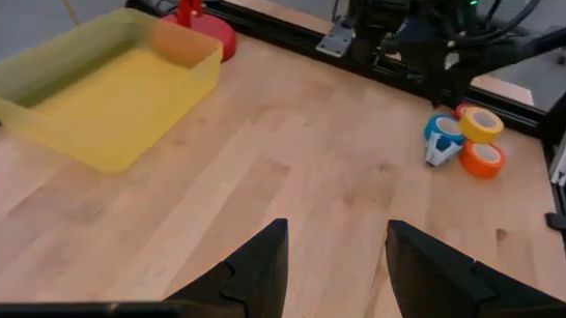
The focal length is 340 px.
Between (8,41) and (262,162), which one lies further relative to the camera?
(8,41)

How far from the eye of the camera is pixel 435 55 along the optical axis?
15.44 inches

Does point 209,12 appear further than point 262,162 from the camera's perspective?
Yes

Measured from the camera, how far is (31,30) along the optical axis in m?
2.151

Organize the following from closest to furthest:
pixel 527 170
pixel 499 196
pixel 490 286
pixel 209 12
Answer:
pixel 490 286 → pixel 499 196 → pixel 527 170 → pixel 209 12

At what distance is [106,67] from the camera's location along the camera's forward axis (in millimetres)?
546

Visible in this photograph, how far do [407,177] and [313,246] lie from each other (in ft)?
0.604

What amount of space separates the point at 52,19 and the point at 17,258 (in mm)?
2501

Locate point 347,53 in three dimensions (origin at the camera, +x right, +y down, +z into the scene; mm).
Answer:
(125, -202, 642)

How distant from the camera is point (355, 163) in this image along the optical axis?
0.471m

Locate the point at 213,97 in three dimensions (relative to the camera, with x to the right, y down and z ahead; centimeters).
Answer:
(-10.7, -9.4, 53.3)

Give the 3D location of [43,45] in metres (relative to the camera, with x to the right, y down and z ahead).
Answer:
(-0.307, -0.146, 0.453)

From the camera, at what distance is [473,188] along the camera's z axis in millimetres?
468

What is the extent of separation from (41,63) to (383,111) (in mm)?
497

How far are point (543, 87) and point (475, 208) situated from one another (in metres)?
2.697

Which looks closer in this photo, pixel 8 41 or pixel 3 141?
pixel 3 141

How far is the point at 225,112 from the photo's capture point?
513 mm

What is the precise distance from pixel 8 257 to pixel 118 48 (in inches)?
14.29

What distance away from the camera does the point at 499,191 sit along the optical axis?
1.540 feet

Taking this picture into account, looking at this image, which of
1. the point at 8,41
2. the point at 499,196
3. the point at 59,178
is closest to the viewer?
the point at 59,178

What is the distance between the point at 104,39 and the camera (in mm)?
538

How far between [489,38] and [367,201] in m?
0.233

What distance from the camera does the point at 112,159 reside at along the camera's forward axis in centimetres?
38.4
